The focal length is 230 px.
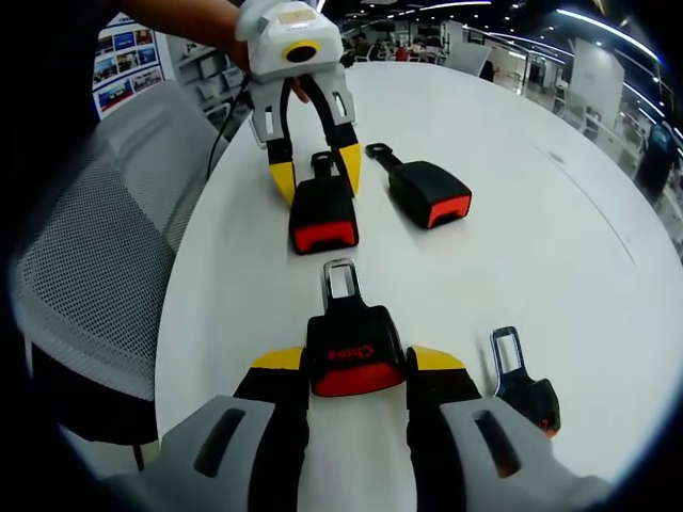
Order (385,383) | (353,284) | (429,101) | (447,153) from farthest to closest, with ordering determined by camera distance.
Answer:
1. (429,101)
2. (447,153)
3. (353,284)
4. (385,383)

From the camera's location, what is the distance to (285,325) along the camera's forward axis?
0.444ft

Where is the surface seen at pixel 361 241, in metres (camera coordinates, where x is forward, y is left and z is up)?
(0.174, -0.009, 0.007)

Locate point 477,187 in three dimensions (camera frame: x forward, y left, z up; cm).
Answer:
(20.8, -13.8, 6.8)

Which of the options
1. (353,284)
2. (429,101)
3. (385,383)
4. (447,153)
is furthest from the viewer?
(429,101)

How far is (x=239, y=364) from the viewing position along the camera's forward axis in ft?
0.39

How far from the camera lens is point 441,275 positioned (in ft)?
0.49

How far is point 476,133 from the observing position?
0.30 metres

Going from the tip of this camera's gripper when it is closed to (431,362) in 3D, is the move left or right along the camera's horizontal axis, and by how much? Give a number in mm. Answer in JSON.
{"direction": "right", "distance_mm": 32}

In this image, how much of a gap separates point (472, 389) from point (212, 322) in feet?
0.54

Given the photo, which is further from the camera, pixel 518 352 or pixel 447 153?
pixel 447 153

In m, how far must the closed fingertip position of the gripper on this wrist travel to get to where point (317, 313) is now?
0.04

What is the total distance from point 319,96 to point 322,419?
0.24 m

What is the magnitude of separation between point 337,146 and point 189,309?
7.45 inches

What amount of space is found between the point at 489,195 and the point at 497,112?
445 millimetres

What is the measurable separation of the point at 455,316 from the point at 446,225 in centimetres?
8.1

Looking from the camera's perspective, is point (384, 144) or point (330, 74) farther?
point (384, 144)

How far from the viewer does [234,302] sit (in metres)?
0.15

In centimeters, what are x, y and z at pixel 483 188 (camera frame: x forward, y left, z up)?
(20.7, -14.6, 6.7)

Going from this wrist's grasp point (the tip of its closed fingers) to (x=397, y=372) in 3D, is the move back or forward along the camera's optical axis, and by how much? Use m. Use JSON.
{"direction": "back", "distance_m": 0.031}

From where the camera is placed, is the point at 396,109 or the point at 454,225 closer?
the point at 454,225

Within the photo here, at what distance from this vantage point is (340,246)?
0.17m

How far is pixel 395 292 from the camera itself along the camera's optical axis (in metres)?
0.14

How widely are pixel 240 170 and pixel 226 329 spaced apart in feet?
0.74

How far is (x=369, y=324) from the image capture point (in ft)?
0.37

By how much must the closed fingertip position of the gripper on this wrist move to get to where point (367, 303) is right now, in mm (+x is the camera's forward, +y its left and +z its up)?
(16, -8, 28)

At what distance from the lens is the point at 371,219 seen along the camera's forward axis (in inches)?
7.40
